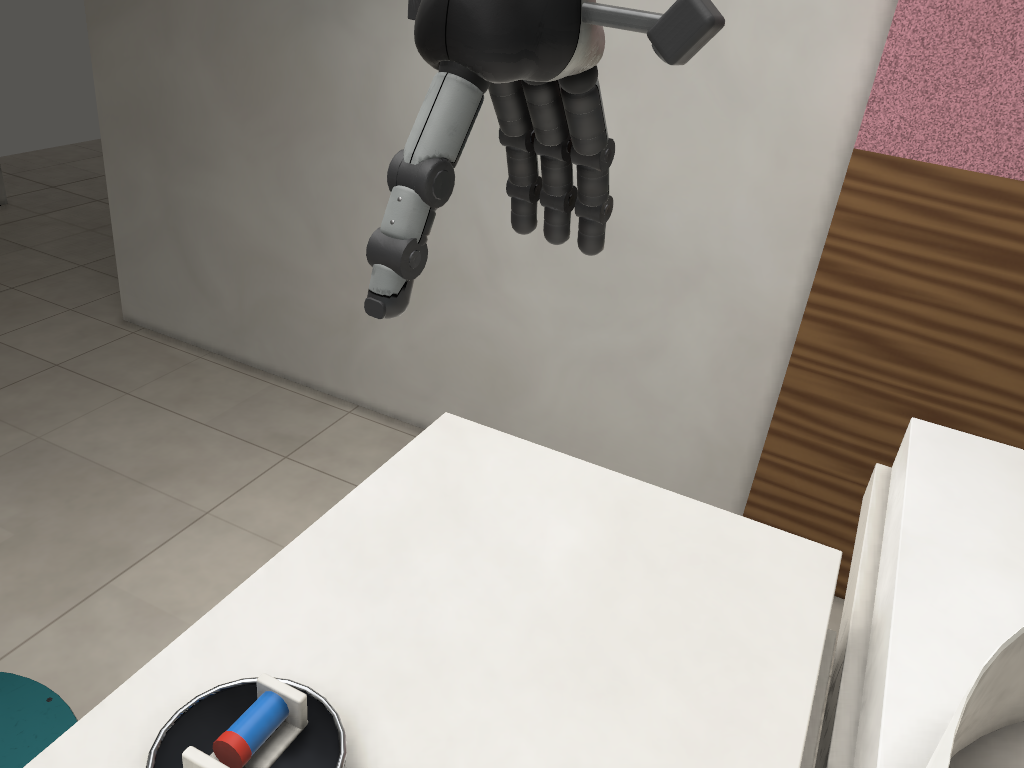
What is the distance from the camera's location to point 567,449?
2334mm

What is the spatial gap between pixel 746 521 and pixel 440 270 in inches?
61.72

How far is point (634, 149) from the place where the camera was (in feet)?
6.299

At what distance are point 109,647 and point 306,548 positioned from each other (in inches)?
47.47

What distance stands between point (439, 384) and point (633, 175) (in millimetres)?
855

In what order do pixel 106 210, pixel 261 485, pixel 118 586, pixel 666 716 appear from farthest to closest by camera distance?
1. pixel 106 210
2. pixel 261 485
3. pixel 118 586
4. pixel 666 716

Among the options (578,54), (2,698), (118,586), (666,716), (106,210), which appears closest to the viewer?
(578,54)

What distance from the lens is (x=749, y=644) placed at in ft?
2.278

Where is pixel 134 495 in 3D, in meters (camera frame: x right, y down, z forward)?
(-0.957, 0.283, 2.115)

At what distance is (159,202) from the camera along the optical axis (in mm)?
2646

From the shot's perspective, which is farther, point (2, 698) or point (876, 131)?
point (876, 131)

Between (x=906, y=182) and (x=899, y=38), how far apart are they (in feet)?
0.878

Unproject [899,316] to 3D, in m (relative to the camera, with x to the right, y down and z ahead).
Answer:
(0.810, -0.141, 1.744)

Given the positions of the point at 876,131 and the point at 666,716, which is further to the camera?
the point at 876,131

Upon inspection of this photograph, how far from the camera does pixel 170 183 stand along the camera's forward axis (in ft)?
8.508

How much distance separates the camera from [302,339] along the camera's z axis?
8.562 ft

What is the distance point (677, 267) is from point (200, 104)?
1468 mm

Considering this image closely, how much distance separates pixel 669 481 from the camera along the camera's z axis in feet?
7.316

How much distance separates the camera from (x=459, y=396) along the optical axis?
2.427 metres

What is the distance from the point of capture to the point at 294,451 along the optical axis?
2361 mm

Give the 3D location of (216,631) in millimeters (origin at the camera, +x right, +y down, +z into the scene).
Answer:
(-228, 191, 644)

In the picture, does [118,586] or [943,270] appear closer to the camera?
[943,270]

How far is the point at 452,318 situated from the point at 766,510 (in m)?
0.974
